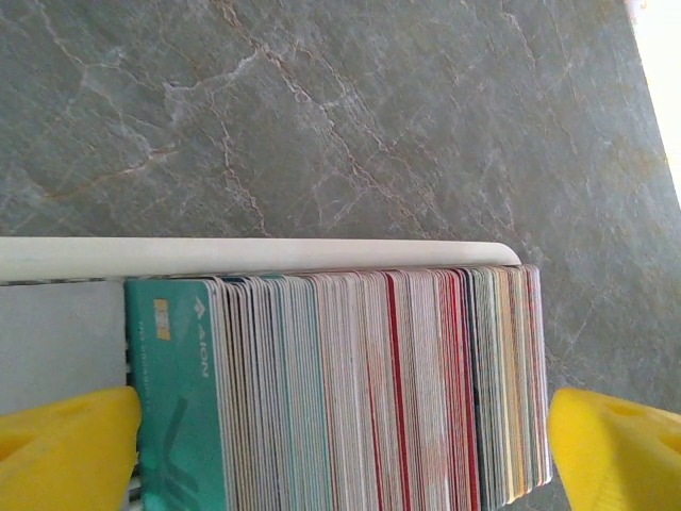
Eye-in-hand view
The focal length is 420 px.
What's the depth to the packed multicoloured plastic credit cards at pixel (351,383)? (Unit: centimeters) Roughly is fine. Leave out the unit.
11
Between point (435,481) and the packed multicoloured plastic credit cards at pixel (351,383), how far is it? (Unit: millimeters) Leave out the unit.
47
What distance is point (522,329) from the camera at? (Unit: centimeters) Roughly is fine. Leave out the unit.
15
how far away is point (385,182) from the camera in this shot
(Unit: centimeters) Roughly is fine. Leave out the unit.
19
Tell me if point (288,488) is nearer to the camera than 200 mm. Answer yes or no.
Yes
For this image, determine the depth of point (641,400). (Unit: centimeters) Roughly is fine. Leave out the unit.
32
